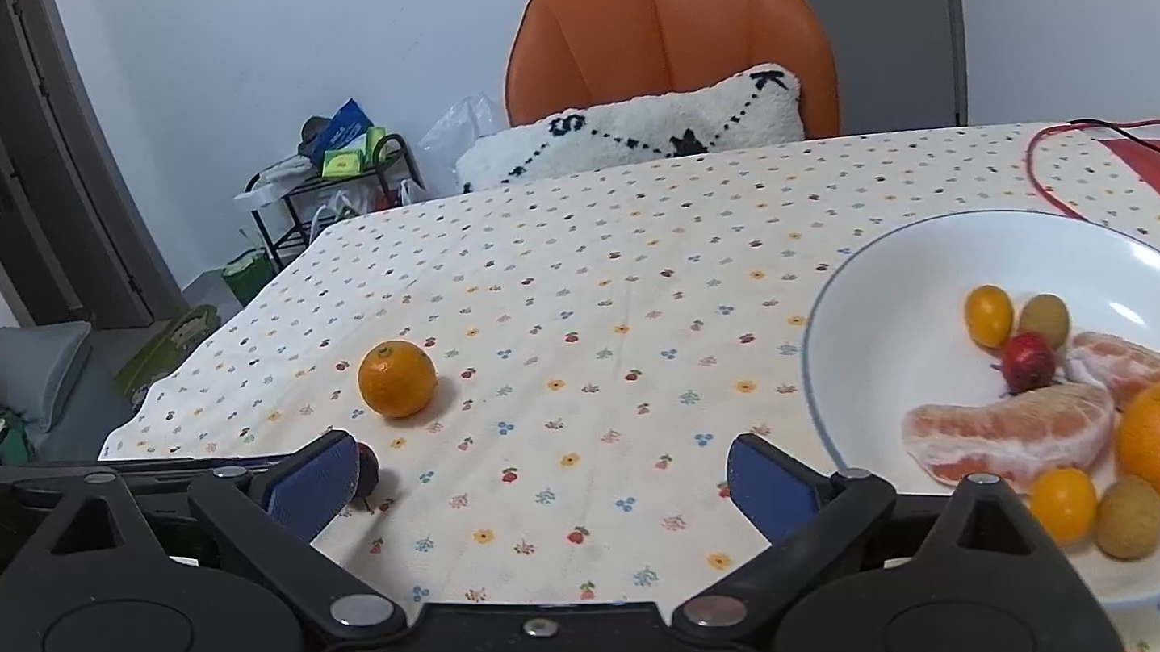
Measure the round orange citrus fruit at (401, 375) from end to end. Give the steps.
Real size ≈ 3.9 cm
Edge pixels: (364, 401), (429, 357)
Size in the image = √((429 - 364)² + (401 - 357)²) = 78 px
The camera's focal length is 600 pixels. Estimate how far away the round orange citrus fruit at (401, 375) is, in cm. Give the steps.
Depth = focal length · real size / size in the image = 600 · 3.9 / 78 = 30.0 cm
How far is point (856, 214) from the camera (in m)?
0.338
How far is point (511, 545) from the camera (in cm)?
21.0
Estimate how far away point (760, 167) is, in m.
0.429
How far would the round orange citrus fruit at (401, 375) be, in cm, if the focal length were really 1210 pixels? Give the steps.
Depth = focal length · real size / size in the image = 1210 · 3.9 / 78 = 60.5 cm
